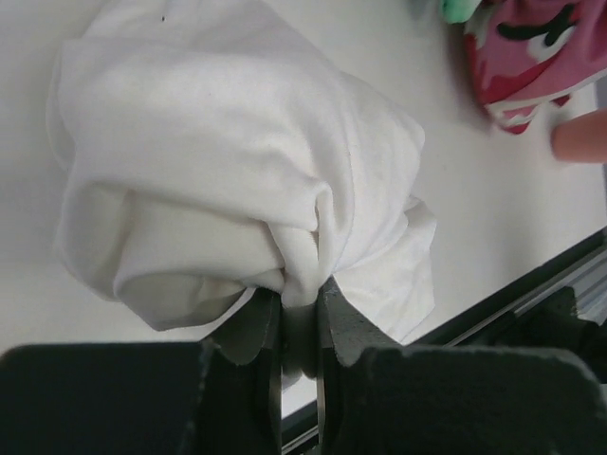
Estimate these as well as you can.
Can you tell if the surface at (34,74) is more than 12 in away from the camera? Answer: nope
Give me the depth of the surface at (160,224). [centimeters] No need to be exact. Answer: approx. 11 cm
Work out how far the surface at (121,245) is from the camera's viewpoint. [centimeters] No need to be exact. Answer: approx. 12 cm
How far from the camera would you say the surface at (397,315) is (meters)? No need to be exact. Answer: approx. 0.19 m
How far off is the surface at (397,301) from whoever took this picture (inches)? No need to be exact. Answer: approx. 7 in
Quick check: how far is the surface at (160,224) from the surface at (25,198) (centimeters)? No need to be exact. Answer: approx. 16 cm
